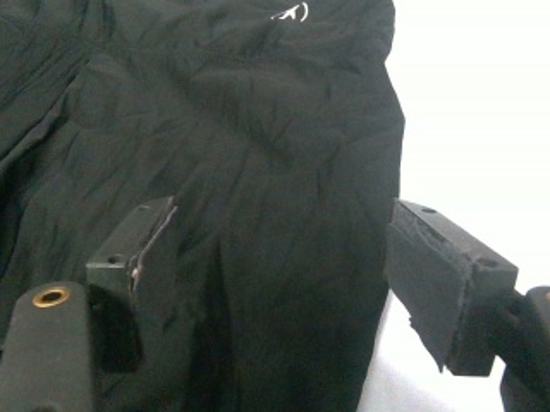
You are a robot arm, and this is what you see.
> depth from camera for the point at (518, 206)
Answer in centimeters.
~17 centimeters
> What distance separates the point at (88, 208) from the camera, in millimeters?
~190 millimeters
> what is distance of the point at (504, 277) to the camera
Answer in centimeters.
~7 centimeters
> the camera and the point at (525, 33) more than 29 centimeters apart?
no
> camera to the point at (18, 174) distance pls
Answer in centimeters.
~20 centimeters
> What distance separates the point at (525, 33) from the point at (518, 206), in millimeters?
~119 millimeters
